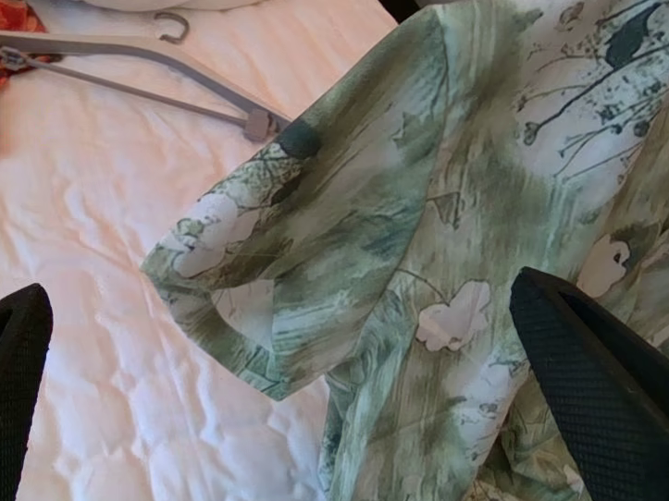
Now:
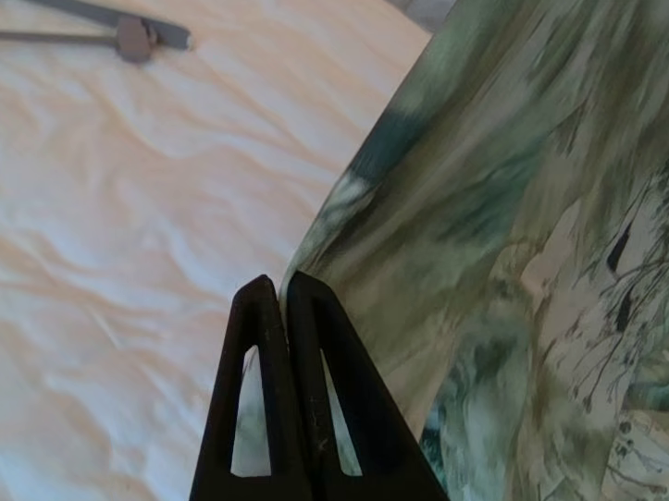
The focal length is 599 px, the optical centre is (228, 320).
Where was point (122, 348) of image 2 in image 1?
[153, 316]
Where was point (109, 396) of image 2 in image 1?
[130, 340]
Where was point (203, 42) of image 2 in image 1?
hidden
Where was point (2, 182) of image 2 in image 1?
[126, 193]
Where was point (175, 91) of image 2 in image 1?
hidden
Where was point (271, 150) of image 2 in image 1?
hidden
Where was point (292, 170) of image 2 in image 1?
hidden
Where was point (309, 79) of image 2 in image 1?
hidden
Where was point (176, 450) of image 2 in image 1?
[156, 387]
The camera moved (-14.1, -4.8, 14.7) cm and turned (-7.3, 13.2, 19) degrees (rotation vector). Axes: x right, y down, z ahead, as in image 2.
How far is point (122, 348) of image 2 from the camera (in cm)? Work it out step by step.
In image 1: (153, 316)
Lens distortion: small
With the camera's turn undone = (153, 316) rotated by (7.3, -13.2, -19) degrees = (-3, 288)
Shift in x = -3 - 122 = -125 px
Pixels from centre = -3 - 228 = -231 px
Depth = (focal length × move right - pixels from centre × move ahead) / shift = (599 × (-14.1) - (-231) × 14.7) / (-125) = (-8445.9 - (-3395.7)) / (-125) = -5050.2 / (-125) = 40.4 cm
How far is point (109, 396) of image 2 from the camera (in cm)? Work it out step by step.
In image 1: (130, 340)
Lens distortion: small
With the camera's turn undone = (130, 340) rotated by (7.3, -13.2, -19) degrees = (-18, 320)
Shift in x = -18 - 109 = -127 px
Pixels from centre = -18 - 228 = -246 px
Depth = (focal length × move right - pixels from centre × move ahead) / shift = (599 × (-14.1) - (-246) × 14.7) / (-127) = (-8445.9 - (-3616.2)) / (-127) = -4829.7 / (-127) = 38.0 cm
